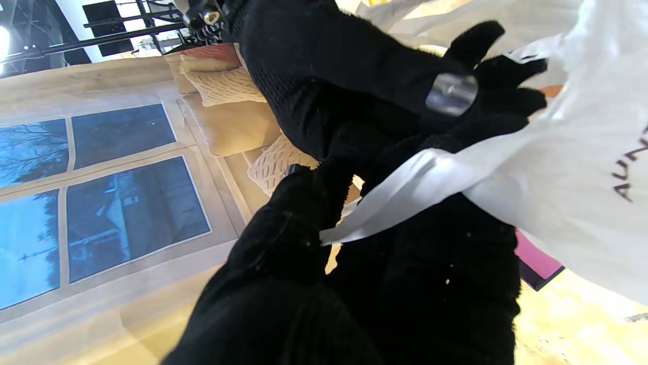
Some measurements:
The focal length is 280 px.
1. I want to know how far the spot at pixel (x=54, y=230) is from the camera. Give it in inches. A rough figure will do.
19
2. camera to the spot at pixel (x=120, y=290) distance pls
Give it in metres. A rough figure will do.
0.42
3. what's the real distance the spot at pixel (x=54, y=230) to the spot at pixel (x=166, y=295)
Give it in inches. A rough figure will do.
10
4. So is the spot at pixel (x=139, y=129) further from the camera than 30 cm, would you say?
Yes
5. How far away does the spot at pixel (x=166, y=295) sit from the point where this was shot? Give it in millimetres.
421
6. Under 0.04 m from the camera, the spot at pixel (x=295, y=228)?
No
